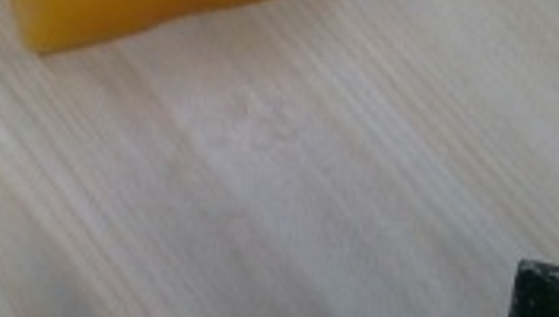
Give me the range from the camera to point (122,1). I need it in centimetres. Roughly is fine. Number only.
13
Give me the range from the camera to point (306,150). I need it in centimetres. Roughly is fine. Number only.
14
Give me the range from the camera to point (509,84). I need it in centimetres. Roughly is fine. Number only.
16
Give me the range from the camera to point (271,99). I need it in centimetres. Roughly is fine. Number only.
15
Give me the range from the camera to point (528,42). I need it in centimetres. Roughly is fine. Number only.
16
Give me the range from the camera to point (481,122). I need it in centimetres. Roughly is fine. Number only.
15
